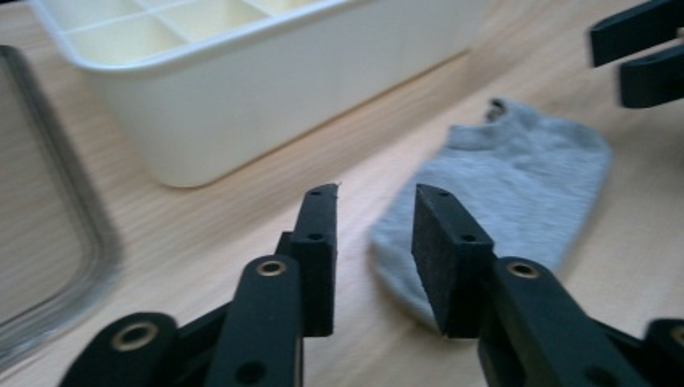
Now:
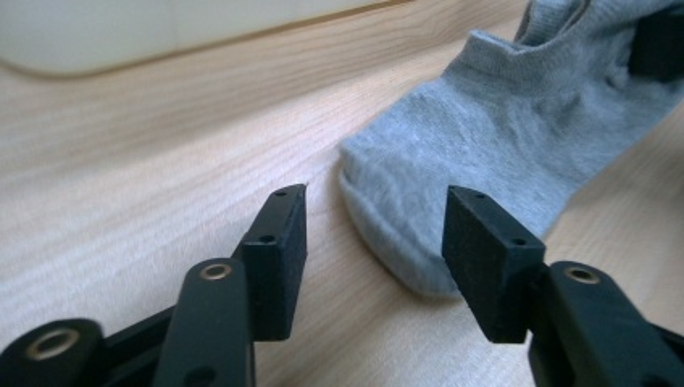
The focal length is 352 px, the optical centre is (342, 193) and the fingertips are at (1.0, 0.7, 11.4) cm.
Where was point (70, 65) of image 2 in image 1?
[201, 179]
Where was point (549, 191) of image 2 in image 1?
[558, 217]
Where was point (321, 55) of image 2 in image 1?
[361, 134]
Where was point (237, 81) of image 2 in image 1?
[305, 166]
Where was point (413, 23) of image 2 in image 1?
[427, 92]
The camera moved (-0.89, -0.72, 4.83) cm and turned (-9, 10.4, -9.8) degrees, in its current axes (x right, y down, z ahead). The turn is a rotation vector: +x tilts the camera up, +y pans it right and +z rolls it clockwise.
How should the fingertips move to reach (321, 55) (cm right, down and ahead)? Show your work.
Same point in image 1: (361, 134)
Lens distortion: small, but the parallax is too slight for a reliable depth
Estimated depth: about 16.8 cm
Right of the camera = (x - centre x) * depth / focal length = (321 - 342) * 16.8 / 352 = -1.0 cm
Down from the camera = (y - centre y) * depth / focal length = (55 - 193) * 16.8 / 352 = -6.6 cm
Offset = (right, down, depth) - fingertips = (-1.0, -6.6, 16.8) - (1.0, 0.7, 11.4) = (-2.0, -7.3, 5.4) cm
Would the fingertips close on that exact spot? no
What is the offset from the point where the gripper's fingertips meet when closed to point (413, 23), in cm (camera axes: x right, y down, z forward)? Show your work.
Same point in image 1: (427, 92)
Lens distortion: small
Without the rotation = (427, 92) rotated by (9, -10.4, 9.8) degrees = (386, 45)
Shift in x = 386 - 413 = -27 px
Pixels from centre = 386 - 342 = 44 px
Depth = (focal length * move right - pixels from centre * move ahead) / shift = (352 * (-0.89) - 44 * 4.83) / (-27) = (-313.28 - 212.52) / (-27) = -525.8 / (-27) = 19.5 cm
Right of the camera = (x - centre x) * depth / focal length = (413 - 342) * 19.5 / 352 = 3.9 cm
Down from the camera = (y - centre y) * depth / focal length = (23 - 193) * 19.5 / 352 = -9.4 cm
Offset = (right, down, depth) - fingertips = (3.9, -9.4, 19.5) - (1.0, 0.7, 11.4) = (2.9, -10.1, 8.1) cm
Would the fingertips close on that exact spot? no
